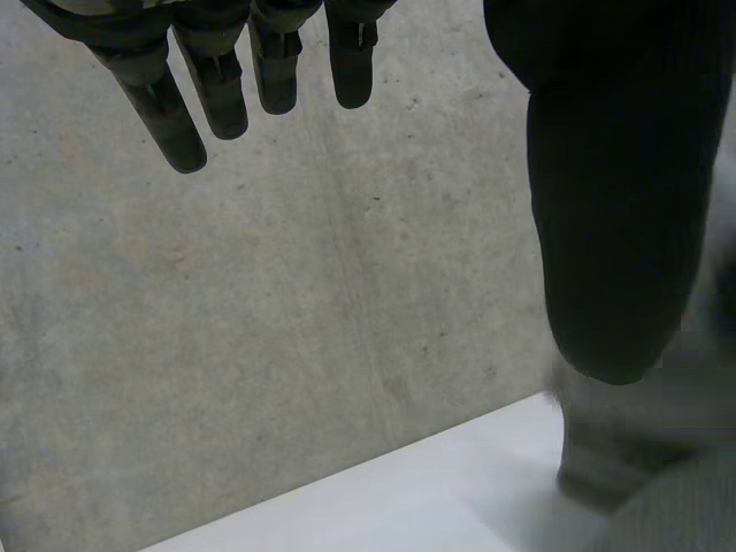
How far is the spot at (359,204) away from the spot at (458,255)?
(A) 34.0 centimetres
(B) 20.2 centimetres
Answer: B
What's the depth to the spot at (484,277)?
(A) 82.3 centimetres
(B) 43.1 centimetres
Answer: A
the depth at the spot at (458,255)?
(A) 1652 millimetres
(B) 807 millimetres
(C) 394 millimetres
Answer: B
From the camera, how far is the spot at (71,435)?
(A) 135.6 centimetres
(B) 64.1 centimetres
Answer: B
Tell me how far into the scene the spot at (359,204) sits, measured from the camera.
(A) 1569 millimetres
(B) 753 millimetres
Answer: B
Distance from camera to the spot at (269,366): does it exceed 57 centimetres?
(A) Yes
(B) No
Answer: A
